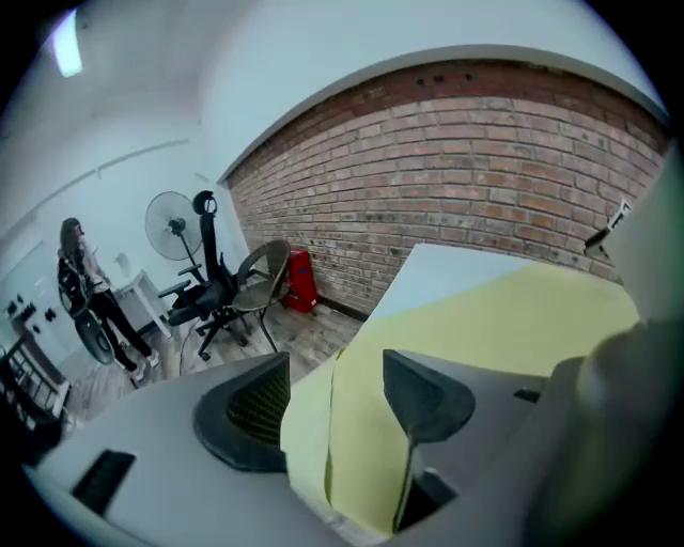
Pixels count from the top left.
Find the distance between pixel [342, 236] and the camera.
102.4 centimetres.
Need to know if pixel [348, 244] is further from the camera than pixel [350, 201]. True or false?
true
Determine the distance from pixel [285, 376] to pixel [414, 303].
The distance is about 25.6 centimetres.
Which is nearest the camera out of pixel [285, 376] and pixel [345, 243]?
Looks like pixel [285, 376].
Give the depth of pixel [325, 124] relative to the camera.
Its depth is about 70.2 centimetres.
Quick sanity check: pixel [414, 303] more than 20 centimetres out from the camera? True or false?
true
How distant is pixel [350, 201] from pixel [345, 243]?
Somewhere around 26.8 centimetres.
